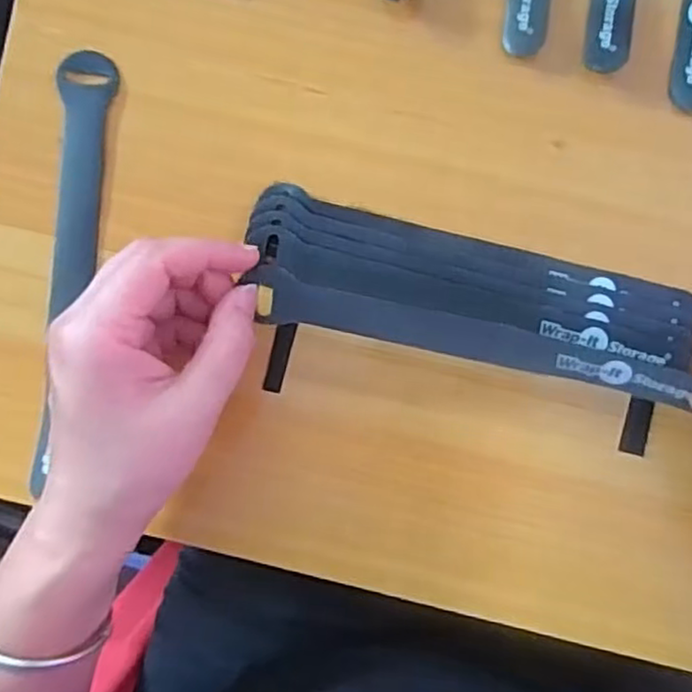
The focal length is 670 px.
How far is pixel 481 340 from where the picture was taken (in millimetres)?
272

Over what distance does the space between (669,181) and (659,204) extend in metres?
0.011

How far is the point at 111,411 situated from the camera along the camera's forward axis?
9.78 inches

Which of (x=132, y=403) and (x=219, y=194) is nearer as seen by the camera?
(x=132, y=403)

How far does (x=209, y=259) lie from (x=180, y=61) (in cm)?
11.1

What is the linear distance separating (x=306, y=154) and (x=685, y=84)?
0.566 ft

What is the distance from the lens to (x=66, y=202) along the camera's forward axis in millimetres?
312

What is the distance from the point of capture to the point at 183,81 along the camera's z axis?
305 millimetres

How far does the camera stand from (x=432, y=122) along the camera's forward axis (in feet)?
0.967

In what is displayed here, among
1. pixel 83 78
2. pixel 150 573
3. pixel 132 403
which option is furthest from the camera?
pixel 150 573

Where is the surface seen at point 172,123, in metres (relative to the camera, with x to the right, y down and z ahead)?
(-0.078, -0.104, 0.306)

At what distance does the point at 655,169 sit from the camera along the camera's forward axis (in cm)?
28.5

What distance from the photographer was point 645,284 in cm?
28.5

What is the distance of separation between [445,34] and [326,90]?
2.38 inches

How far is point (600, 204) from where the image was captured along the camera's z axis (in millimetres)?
287

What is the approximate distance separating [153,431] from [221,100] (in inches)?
6.01

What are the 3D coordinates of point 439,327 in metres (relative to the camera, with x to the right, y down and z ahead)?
(0.039, -0.009, 0.272)

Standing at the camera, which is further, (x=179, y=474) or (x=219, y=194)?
(x=219, y=194)

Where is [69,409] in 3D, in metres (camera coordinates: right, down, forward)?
(-0.096, 0.020, 0.249)

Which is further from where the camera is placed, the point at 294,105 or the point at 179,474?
the point at 294,105

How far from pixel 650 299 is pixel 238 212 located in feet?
0.616

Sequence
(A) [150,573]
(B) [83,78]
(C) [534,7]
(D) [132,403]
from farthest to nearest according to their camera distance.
(A) [150,573]
(B) [83,78]
(C) [534,7]
(D) [132,403]

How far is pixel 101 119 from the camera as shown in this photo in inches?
12.17
